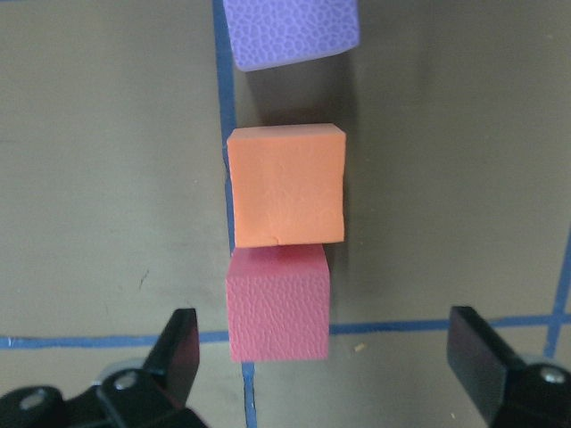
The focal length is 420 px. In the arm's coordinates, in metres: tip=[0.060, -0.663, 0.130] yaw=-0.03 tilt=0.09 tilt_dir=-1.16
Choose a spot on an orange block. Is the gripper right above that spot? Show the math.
Orange block: pixel (286, 168)
Going straight down, the gripper lands at: (310, 242)
Offset right in the picture ≈ -0.012 m
Offset up in the picture ≈ 0.043 m
Picture right, in the arm's axes = (cos(yaw), sin(yaw)) = (cos(-0.03), sin(-0.03)) = (1.000, -0.030)
Picture up, in the arm's axes = (-sin(yaw), cos(yaw)) = (0.030, 1.000)
Move = offset right × picture right + offset up × picture up = -0.012 × (1.000, -0.030) + 0.043 × (0.030, 1.000) = (-0.011, 0.043) m
New position = tip + move = (0.060, -0.663) + (-0.011, 0.043) = (0.049, -0.620) m
Length of the move = √((-0.011)² + 0.043²) = 0.044 m
Lined up (within 0.02 m)? 0.044 ≥ 0.02, so no
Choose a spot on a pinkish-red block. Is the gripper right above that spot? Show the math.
Pinkish-red block: pixel (277, 284)
Going straight down, the gripper lands at: (310, 242)
Offset right in the picture ≈ -0.019 m
Offset up in the picture ≈ -0.026 m
Picture right, in the arm's axes = (cos(yaw), sin(yaw)) = (cos(-0.03), sin(-0.03)) = (1.000, -0.030)
Picture up, in the arm's axes = (-sin(yaw), cos(yaw)) = (0.030, 1.000)
Move = offset right × picture right + offset up × picture up = -0.019 × (1.000, -0.030) + (-0.026) × (0.030, 1.000) = (-0.020, -0.025) m
New position = tip + move = (0.060, -0.663) + (-0.020, -0.025) = (0.040, -0.688) m
Length of the move = √((-0.020)² + (-0.025)²) = 0.032 m
Lined up (within 0.02 m)? 0.032 ≥ 0.02, so no
